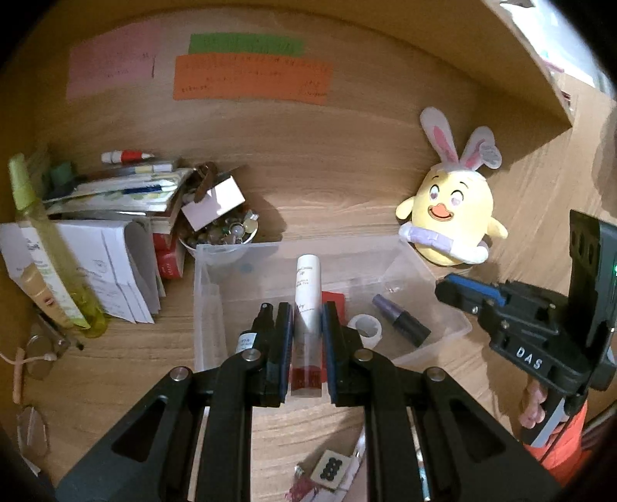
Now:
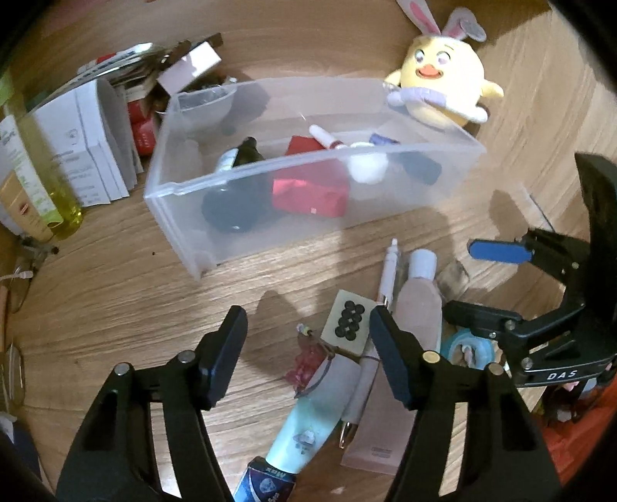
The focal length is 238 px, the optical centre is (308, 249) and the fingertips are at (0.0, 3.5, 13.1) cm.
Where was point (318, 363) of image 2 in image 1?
[307, 491]
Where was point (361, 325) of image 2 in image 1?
[339, 472]
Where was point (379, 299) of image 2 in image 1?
[353, 454]
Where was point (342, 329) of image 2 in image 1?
[325, 474]
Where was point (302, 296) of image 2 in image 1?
[300, 447]
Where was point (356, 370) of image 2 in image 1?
[331, 497]
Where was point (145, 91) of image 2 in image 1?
[170, 226]
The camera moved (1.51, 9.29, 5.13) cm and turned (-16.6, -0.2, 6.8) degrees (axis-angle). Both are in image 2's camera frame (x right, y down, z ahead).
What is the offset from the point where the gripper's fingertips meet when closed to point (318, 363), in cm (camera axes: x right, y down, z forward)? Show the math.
Same point in image 1: (307, 491)
Lens distortion: too large to triangulate
Estimated depth ≈ 11.4 cm
Right of the camera ≈ 0.5 cm
Down from the camera ≈ 5.9 cm
Offset = (right, down, depth) − fingertips = (0.5, 5.9, 11.4) − (0.0, 3.5, 13.1) = (0.5, 2.4, -1.7) cm
Between the fingers? no
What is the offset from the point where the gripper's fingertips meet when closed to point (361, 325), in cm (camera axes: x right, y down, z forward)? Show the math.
Same point in image 1: (339, 472)
Lens distortion: too large to triangulate
Estimated depth ≈ 12.4 cm
Right of the camera ≈ 2.9 cm
Down from the camera ≈ 4.2 cm
Offset = (right, down, depth) − fingertips = (2.9, 4.2, 12.4) − (0.0, 3.5, 13.1) = (2.9, 0.7, -0.7) cm
Between the fingers? maybe
